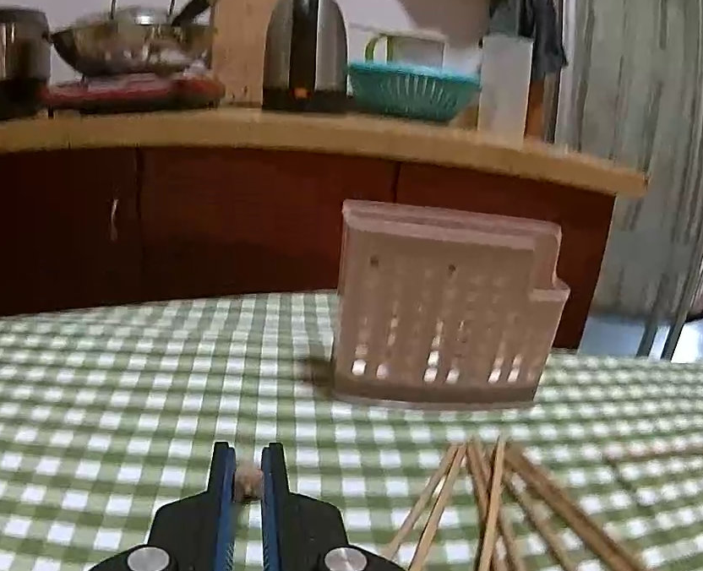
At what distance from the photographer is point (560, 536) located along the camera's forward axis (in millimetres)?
293

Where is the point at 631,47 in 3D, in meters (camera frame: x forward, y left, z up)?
(1.455, -0.988, 0.808)

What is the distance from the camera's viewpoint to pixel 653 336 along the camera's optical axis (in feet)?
5.595

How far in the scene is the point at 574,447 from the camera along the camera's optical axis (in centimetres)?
38.6

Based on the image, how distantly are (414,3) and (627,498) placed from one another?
1.174 meters

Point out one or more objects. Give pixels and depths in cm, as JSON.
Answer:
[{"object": "kitchen counter", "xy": [249, 133], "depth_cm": 67.6}, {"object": "kettle", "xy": [303, 48], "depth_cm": 78.8}, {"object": "pale perforated utensil holder", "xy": [444, 327], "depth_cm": 38.8}, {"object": "green checked tablecloth", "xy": [38, 421], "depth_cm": 32.6}]

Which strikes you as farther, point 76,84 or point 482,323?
point 76,84

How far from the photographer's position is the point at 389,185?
732 mm

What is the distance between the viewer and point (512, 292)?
382 millimetres

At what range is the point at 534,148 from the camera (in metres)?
0.788

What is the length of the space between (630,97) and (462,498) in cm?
168.5

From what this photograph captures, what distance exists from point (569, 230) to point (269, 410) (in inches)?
23.52

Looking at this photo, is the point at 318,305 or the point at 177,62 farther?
the point at 177,62

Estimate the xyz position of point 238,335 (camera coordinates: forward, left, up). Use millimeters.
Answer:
(497, 109, -49)

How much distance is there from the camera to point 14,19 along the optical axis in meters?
0.733

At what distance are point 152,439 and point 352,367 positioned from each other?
161 millimetres

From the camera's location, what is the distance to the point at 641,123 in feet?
5.064

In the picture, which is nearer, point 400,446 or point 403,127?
point 400,446
